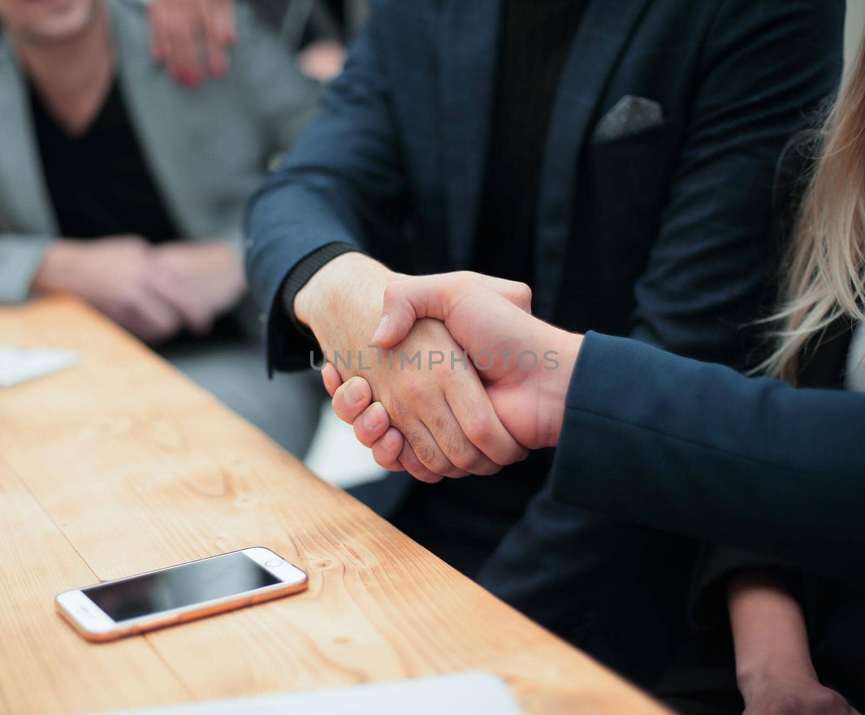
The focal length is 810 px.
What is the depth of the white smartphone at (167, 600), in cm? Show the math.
Opposite edges: (66, 621), (295, 567)
Actual size across the view ≈ 14.3 cm
Size in the image = √((295 − 66)² + (621 − 567)²) = 235 px
Depth = focal length × actual size / size in the image = 810 × 14.3 / 235 = 49.3 cm
